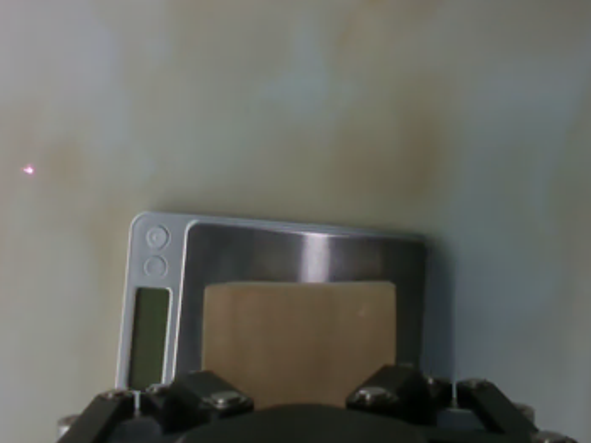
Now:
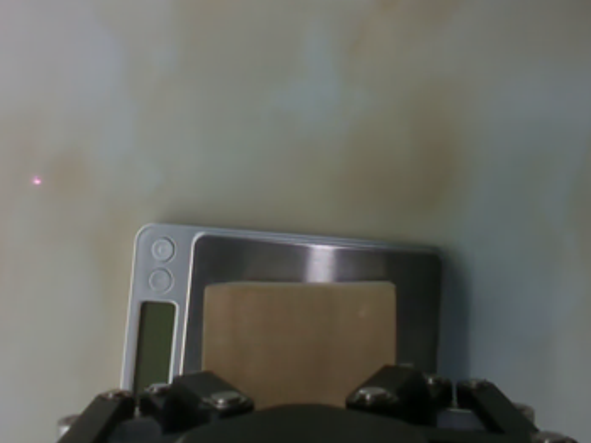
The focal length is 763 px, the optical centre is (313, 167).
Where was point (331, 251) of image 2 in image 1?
[323, 239]
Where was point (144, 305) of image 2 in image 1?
[139, 291]
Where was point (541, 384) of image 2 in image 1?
[522, 366]
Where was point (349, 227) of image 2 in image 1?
[339, 214]
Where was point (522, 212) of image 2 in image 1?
[504, 200]
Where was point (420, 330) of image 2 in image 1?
[406, 314]
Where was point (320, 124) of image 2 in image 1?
[310, 115]
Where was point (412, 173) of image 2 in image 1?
[398, 162]
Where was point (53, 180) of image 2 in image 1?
[49, 170]
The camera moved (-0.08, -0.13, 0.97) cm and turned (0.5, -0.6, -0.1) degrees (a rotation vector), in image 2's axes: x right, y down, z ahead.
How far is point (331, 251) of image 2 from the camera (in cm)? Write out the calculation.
Same point in image 1: (323, 239)
Lens distortion: small
Corrected for the turn = (323, 239) rotated by (-0.5, 0.6, 0.1) degrees = (331, 246)
Shift in y = 246 - 251 = -5 px, too small to triangulate
Depth by eye ~ 30.9 cm
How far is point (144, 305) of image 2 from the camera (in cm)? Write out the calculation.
Same point in image 1: (139, 291)
Lens distortion: small
Corrected for the turn = (139, 291) rotated by (-0.5, 0.6, 0.1) degrees = (147, 297)
Shift in y = 297 - 305 = -8 px, too small to triangulate
Depth by eye ~ 31.3 cm
